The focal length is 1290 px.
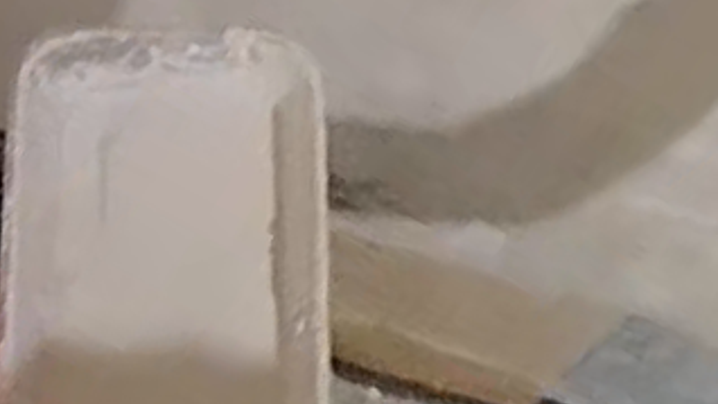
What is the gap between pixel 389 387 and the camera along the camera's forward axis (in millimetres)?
1543

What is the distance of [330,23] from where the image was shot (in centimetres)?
74.8

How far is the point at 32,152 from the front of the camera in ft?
1.605

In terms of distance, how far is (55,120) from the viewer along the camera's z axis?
49.9 cm

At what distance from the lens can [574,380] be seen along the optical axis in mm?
1274

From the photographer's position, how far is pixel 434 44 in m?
0.733

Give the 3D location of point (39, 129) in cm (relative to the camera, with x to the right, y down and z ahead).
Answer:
(-12.2, -2.8, 49.3)

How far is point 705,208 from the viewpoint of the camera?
2.773 feet

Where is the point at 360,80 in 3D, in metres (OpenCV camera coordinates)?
(0.001, -0.074, 0.785)

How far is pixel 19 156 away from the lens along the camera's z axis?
483 millimetres

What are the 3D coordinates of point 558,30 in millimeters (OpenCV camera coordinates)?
(106, -91, 685)

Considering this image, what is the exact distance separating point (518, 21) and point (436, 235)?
0.345 meters

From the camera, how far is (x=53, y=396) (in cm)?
47.9
